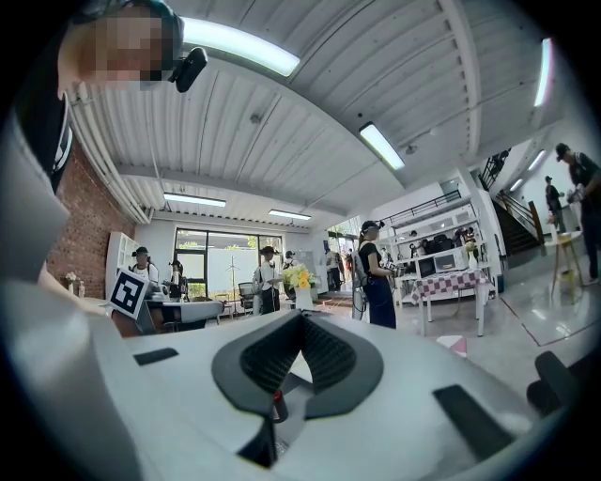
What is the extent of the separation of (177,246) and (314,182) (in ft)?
13.86

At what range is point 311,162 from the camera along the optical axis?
232.6 centimetres

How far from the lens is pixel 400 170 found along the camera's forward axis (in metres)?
2.57

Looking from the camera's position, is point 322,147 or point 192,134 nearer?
point 192,134

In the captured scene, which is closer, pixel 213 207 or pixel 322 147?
pixel 322 147

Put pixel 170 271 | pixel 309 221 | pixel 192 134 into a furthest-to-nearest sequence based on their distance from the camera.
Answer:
pixel 309 221 → pixel 170 271 → pixel 192 134

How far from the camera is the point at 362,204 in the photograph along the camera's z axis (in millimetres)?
3998

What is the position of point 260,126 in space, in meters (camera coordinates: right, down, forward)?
(-0.524, -1.449, 1.548)

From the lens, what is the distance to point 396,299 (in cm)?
275.5

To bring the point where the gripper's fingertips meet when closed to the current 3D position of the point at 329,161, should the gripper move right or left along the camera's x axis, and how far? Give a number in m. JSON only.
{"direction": "right", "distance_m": 0.517}

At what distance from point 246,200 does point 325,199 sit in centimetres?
202.2

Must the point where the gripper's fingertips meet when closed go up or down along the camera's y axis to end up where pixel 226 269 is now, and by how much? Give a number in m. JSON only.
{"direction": "down", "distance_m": 0.946}

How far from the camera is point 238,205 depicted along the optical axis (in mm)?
3487

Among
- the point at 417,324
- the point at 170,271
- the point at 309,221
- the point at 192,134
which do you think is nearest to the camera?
the point at 192,134

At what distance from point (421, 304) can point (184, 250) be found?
5408 mm

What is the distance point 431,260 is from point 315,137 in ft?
7.95

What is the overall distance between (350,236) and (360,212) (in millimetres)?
1638

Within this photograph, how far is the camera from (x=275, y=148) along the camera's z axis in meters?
1.97

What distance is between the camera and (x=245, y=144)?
5.866ft

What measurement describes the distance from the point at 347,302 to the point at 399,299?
142.4 centimetres

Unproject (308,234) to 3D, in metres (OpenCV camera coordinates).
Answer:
(0.306, -0.090, 5.441)

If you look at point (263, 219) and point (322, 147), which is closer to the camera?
point (322, 147)

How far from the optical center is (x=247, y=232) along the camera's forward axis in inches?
180.19

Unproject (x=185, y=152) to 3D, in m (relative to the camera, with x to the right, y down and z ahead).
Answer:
(-1.774, -1.298, 1.633)

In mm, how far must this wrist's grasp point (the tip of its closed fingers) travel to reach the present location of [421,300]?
2078

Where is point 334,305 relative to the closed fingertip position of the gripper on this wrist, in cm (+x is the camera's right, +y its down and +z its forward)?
(98.8, 192.9, 366.2)

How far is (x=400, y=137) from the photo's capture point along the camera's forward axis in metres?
1.75
